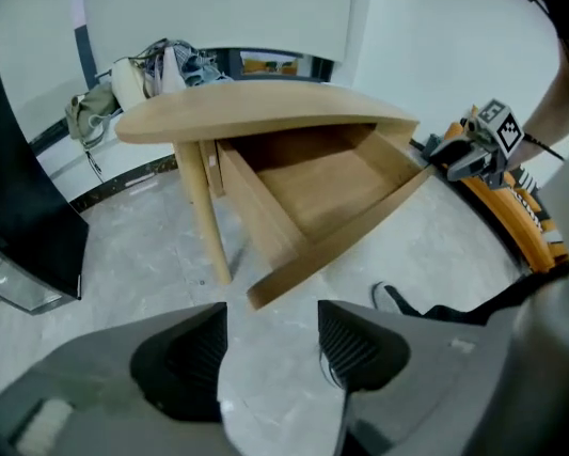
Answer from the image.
between the spot at pixel <291, 246> and the spot at pixel <184, 101> which is further from camera
Tell me briefly. The spot at pixel <184, 101>, I'd say.
Report the depth value at the spot at pixel <162, 303>. Use cm. Tell me briefly. Roughly 39.3 cm.
What's the range from the camera to the drawer at pixel <325, 200>? Use cm. Tell me briefly. 25.0 cm, roughly.
What's the depth of the spot at pixel <363, 116> in this frame? Use cm. Tell me briefly. Close to 23.4 cm.
Depth check: which is nearer the camera, the spot at pixel <411, 214> or the spot at pixel <338, 266>? Answer in a sentence. The spot at pixel <338, 266> is closest.
Please tell me the depth of the spot at pixel <187, 255> as seen from the camera. Use cm. Answer in a sentence. It's 50.2 cm away.
I need the actual distance from the spot at pixel <184, 101> to the drawer at pixel <325, 200>, not the on-screen one. Use cm. Answer in a sentence. That's roughly 30.8 cm.
